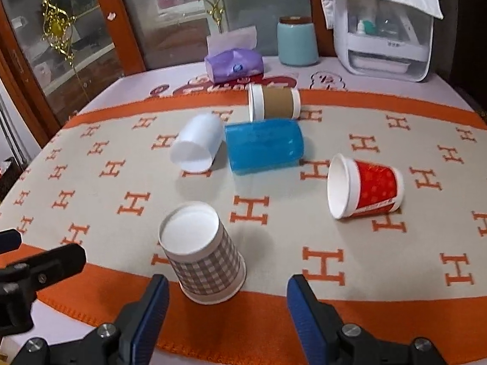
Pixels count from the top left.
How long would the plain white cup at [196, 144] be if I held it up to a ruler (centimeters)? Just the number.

9.8

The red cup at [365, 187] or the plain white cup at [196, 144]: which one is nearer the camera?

red cup

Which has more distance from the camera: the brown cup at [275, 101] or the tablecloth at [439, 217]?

brown cup

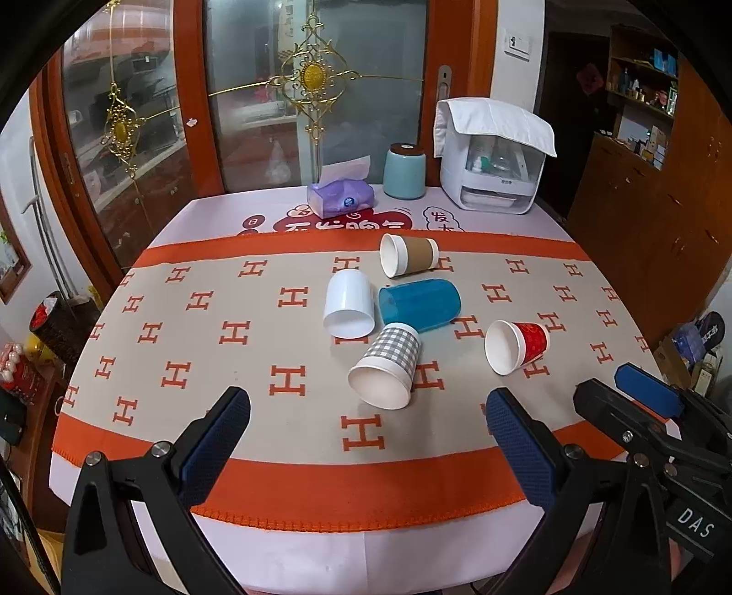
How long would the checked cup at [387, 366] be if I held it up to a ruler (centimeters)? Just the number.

10.3

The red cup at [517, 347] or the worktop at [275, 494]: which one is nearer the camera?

worktop

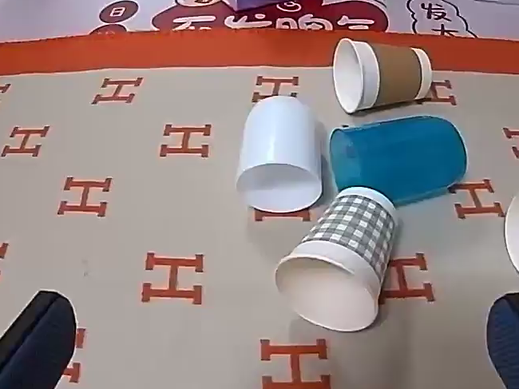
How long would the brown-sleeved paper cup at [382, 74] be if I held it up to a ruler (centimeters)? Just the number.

10.0

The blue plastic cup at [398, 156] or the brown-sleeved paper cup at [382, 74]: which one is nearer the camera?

blue plastic cup

